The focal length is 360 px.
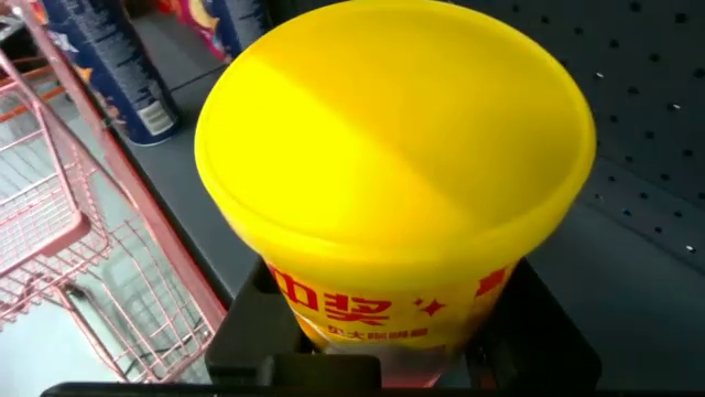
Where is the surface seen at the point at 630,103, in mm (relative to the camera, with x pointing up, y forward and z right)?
(68, 254, 195)

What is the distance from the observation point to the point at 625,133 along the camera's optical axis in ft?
0.883

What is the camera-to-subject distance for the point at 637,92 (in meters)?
0.250

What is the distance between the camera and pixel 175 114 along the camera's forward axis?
406 millimetres

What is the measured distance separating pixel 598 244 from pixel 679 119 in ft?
0.351

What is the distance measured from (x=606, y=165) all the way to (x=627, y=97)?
0.061m

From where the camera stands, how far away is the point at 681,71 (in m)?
0.224

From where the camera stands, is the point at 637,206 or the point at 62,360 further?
the point at 62,360

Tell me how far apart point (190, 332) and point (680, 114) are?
49.74 inches

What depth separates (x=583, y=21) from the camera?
246 mm

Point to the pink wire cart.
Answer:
(66, 254)

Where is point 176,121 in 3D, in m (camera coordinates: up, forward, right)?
(0.088, 0.406, -0.198)

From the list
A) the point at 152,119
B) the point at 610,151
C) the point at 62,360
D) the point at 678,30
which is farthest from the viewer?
the point at 62,360

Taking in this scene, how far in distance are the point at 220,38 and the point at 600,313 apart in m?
0.428

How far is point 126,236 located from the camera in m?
1.387

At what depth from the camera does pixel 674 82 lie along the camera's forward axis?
229 mm

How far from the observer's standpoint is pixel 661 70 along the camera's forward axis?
0.231 metres

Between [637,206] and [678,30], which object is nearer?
[678,30]
